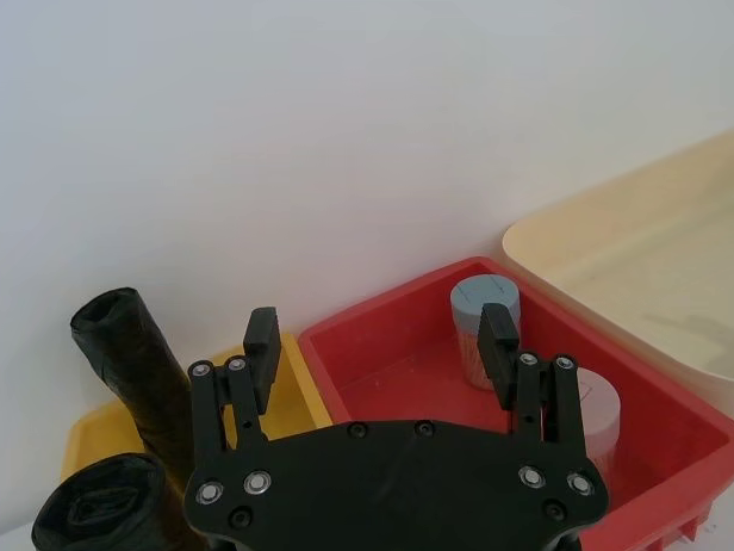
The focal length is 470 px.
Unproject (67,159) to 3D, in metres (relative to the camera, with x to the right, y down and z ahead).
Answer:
(-0.180, -0.070, 0.279)

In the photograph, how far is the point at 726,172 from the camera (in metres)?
0.54

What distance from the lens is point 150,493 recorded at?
17.1 centimetres

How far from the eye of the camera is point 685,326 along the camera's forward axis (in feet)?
1.34

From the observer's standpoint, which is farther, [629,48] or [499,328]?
[629,48]

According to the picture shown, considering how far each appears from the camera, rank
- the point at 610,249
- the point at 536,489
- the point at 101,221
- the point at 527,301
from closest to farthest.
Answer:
the point at 536,489 → the point at 101,221 → the point at 527,301 → the point at 610,249

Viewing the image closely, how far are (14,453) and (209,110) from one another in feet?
0.99

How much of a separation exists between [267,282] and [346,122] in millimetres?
134

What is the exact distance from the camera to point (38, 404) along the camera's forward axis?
0.34 metres

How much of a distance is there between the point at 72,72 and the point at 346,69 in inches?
6.67

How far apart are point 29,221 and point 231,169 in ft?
0.41

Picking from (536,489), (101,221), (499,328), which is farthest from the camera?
(101,221)

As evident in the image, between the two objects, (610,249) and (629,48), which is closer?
(629,48)

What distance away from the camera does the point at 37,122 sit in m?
0.27

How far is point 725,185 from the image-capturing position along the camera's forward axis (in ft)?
1.78

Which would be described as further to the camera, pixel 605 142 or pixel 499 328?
pixel 605 142

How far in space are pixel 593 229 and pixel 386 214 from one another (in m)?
0.24

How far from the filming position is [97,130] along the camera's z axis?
28.0 centimetres

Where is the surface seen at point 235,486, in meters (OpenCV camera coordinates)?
(-0.029, 0.047, 0.103)

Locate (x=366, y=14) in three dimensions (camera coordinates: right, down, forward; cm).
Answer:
(0.0, -17.9, 32.2)

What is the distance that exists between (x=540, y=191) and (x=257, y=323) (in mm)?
361

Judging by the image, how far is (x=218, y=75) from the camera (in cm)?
29.8

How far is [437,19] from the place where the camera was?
34.6 cm
